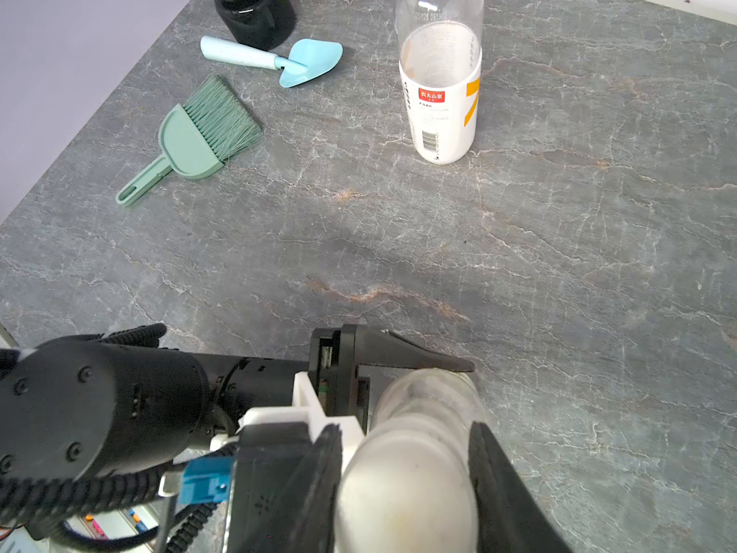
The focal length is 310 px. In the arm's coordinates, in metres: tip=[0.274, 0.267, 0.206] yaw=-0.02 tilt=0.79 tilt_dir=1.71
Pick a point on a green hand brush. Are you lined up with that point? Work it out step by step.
Green hand brush: at (210, 127)
Spot straight below the gripper: (403, 445)
Gap right in the image ≈ -0.279 m
Gap up in the image ≈ 0.297 m
Image right, in the arm's axes = (cos(yaw), sin(yaw)) = (cos(-0.02), sin(-0.02)) = (1.000, -0.020)
Image up, in the arm's axes = (-sin(yaw), cos(yaw)) = (0.020, 1.000)
Move = gap right × image right + gap up × image up = -0.279 × (1.000, -0.020) + 0.297 × (0.020, 1.000) = (-0.273, 0.303) m
New position = tip + move = (0.274, 0.267) + (-0.273, 0.303) = (0.001, 0.570) m
Length of the move = √((-0.273)² + 0.303²) = 0.408 m
Lined up (within 0.02 m)? 0.408 ≥ 0.02, so no
